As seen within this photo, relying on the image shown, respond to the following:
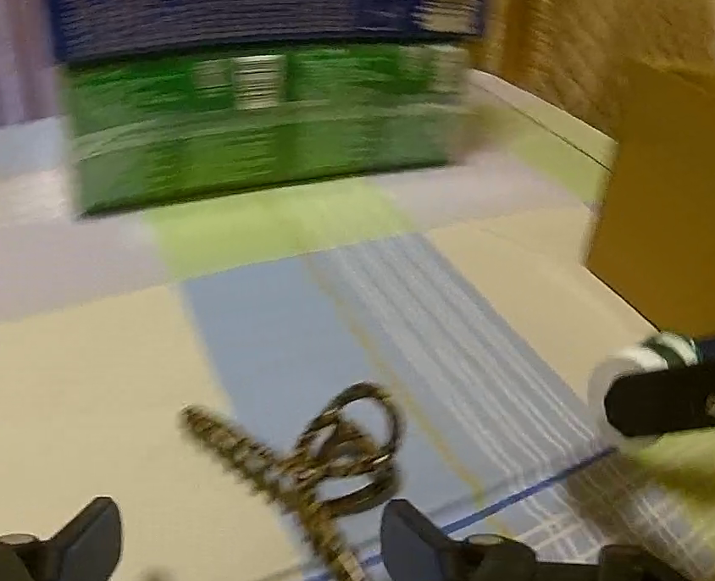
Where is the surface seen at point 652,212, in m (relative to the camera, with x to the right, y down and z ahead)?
(0.157, -0.044, 0.307)

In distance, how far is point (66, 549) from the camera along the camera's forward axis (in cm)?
9.8

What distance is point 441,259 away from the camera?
0.35 metres

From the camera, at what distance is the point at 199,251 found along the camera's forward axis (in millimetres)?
332

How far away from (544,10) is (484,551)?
0.64 meters

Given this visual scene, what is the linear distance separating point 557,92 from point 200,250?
0.51 metres

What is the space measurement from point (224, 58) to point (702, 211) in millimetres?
266

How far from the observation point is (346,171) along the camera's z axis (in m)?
0.42

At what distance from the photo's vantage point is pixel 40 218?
1.142ft

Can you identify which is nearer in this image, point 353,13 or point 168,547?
point 168,547

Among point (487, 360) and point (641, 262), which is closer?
point (487, 360)

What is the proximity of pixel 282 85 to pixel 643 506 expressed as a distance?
294mm

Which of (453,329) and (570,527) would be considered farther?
(453,329)

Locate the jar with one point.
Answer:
(641,356)

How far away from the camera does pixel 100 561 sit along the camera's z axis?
0.364 feet

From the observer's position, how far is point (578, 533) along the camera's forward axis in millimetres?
212

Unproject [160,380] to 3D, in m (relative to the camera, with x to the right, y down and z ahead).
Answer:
(-0.081, 0.037, 0.252)

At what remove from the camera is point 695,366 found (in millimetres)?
144
